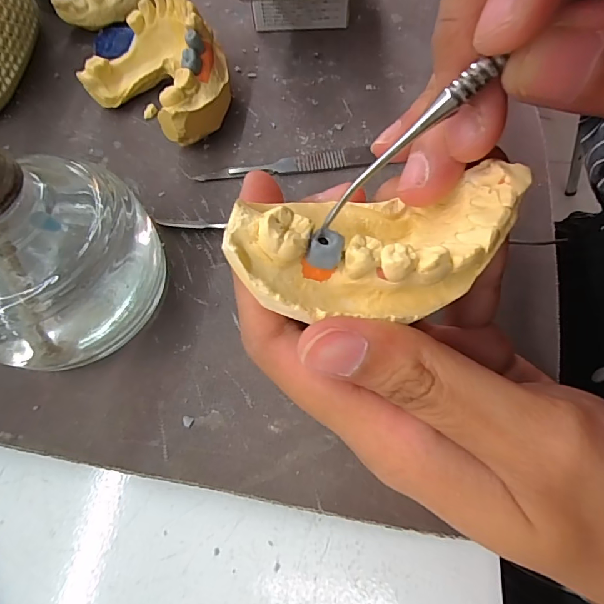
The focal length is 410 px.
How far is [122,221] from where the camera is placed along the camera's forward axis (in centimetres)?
16.2

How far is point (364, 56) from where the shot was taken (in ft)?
0.75

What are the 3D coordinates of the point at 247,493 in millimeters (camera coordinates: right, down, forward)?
(-17, 61, 136)

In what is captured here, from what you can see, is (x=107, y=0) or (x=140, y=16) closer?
(x=140, y=16)

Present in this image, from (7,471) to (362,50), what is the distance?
258mm

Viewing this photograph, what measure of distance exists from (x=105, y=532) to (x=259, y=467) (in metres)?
0.05

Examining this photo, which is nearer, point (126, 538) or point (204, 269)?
point (126, 538)

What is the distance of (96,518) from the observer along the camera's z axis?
5.60 inches

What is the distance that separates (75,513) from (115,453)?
0.076 feet

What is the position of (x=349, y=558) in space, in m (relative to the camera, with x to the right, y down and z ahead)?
(0.015, 0.081, 0.133)

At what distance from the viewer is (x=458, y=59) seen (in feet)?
0.25

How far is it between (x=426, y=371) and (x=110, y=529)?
4.71 inches

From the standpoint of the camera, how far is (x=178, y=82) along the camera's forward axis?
0.18m

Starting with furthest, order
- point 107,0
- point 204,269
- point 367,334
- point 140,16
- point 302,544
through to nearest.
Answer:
point 107,0 > point 140,16 > point 204,269 > point 302,544 > point 367,334

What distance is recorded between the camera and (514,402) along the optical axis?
8.8 cm

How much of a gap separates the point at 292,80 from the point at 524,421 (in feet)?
0.68

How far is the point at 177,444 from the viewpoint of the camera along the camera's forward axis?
0.476 ft

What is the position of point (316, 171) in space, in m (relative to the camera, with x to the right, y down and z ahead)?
(0.007, -0.063, 0.195)

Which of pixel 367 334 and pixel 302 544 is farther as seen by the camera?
pixel 302 544

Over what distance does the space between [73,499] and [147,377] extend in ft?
0.15

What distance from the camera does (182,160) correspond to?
0.20m

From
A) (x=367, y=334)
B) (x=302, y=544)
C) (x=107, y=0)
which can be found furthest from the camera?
(x=107, y=0)

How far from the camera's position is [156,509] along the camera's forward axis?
14.2cm
